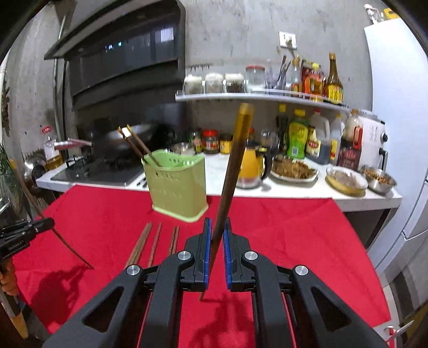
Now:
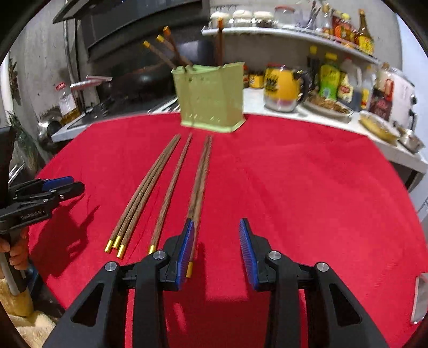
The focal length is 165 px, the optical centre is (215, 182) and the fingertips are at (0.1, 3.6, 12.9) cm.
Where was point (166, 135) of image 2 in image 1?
[141, 217]
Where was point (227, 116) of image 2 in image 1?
[191, 208]
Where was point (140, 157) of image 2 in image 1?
[119, 236]
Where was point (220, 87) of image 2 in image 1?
[183, 184]
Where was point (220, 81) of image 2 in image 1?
[183, 179]
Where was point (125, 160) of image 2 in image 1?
[107, 235]
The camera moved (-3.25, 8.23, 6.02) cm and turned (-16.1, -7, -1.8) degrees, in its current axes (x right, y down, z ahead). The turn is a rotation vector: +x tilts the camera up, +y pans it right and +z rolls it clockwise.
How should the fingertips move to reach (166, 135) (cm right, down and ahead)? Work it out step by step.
Match in image 1: (141, 217)
Lens distortion: too large to triangulate
Estimated depth ≈ 33.4 cm
Right of the camera ≈ -10.6 cm
Down from the camera ≈ -10.3 cm
From the fingertips = (right, down, depth) − fingertips = (-10.6, -10.3, 33.4) − (0.1, 3.6, 12.9) = (-10.7, -13.9, 20.5) cm
Between the fingers? no
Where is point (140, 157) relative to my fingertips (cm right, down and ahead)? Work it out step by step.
Match in image 1: (119, 236)
Lens distortion: too large to triangulate
Estimated depth ≈ 27.7 cm
Right of the camera ≈ -13.9 cm
Down from the camera ≈ -4.6 cm
From the fingertips = (right, down, depth) − fingertips = (-13.9, -4.6, 27.7) − (0.1, 3.6, 12.9) = (-14.0, -8.2, 14.8) cm
Between the fingers? no
